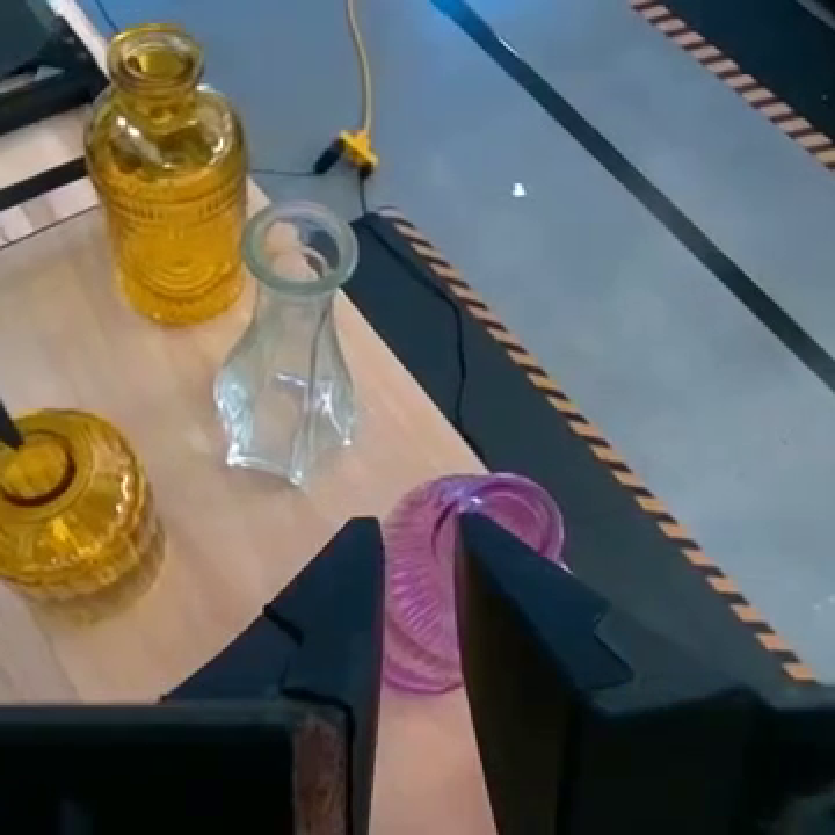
Along where the gripper points, the separation between its tips and the yellow vase at <165, 142> is 20 centimeters.
The TCP must translate sideways to align with the yellow vase at <165, 142>, by 8 centimeters to the left.
Moving straight along its axis, the tool tip reaches the level of the pink ribbed vase at <511, 499> after 9 centimeters.
Centering the tool tip on the pink ribbed vase at <511, 499> calls for a sideways translation of 3 centimeters to the right.
Seen from the hand camera, aiming at the yellow vase at <165, 142> calls for a shift up.
